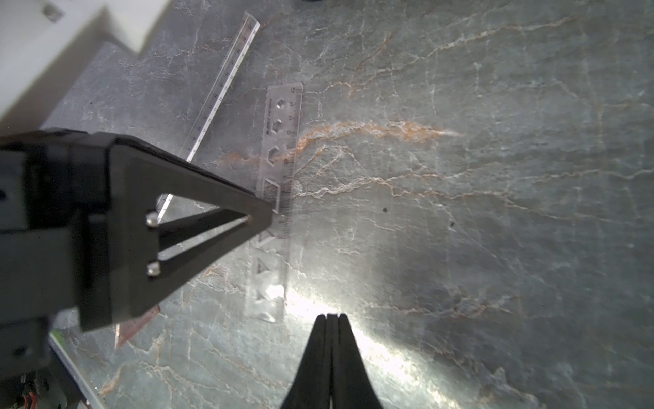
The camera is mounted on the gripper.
Q: Tell me the distance from the viewpoint to pixel (364, 70). A rough figure will do.
A: 15 centimetres
Q: For this image, determine the depth of pixel (579, 336). A rough figure will do.
A: 10 centimetres
Q: Give me the depth of pixel (355, 351). A rough figure will do.
A: 7 centimetres
Q: How far back from pixel (129, 271) is pixel (181, 47) along the optical axis? A rough figure will do.
A: 14 centimetres
Q: So which is further, pixel (353, 201) or pixel (145, 298)?
A: Pixel (353, 201)
